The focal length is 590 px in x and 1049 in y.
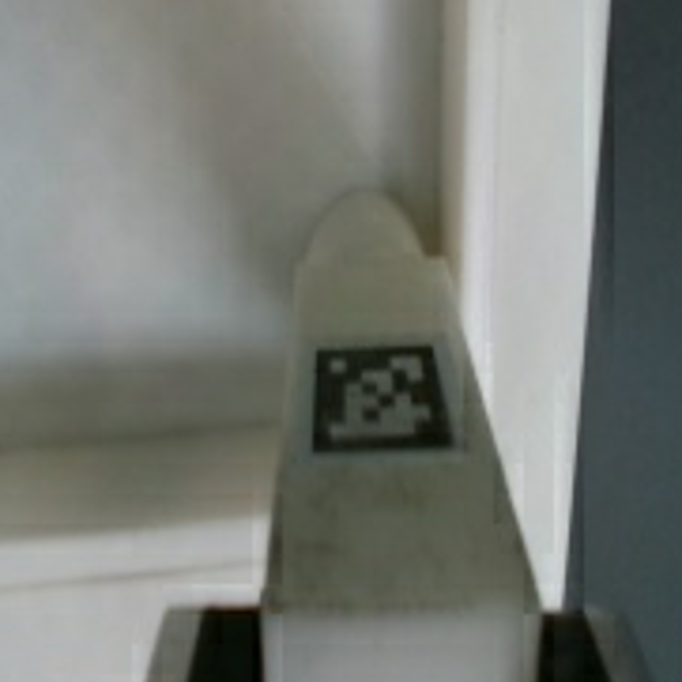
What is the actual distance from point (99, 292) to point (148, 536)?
38mm

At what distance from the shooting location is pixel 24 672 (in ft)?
0.477

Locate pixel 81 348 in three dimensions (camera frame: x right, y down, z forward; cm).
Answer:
(-6.6, 0.1, 15.3)

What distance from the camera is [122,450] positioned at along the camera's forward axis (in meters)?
0.156

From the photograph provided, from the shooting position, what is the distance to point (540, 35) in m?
0.114

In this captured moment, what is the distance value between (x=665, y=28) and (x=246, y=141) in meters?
0.102

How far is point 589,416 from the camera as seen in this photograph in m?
0.166

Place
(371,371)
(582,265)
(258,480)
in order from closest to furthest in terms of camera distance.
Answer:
1. (371,371)
2. (582,265)
3. (258,480)

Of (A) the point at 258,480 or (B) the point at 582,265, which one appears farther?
(A) the point at 258,480

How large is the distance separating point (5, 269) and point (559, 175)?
130 millimetres

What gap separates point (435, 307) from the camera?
3.86 inches

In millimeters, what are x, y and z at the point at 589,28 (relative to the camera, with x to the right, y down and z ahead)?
(48, -34, 114)

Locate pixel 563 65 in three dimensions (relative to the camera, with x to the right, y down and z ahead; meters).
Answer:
(0.043, -0.030, 0.115)

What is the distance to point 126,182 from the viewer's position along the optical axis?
144 mm

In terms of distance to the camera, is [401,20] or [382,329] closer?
[382,329]

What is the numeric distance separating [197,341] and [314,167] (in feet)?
0.130

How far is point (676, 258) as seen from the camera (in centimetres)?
15.7

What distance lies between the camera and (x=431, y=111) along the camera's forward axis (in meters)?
0.142

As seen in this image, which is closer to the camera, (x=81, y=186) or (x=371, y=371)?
(x=371, y=371)

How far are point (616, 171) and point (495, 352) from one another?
0.163 feet

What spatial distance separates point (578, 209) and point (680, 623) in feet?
0.349

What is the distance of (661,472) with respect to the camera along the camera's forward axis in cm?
17.2

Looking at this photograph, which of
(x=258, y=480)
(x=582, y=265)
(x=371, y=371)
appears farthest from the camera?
(x=258, y=480)
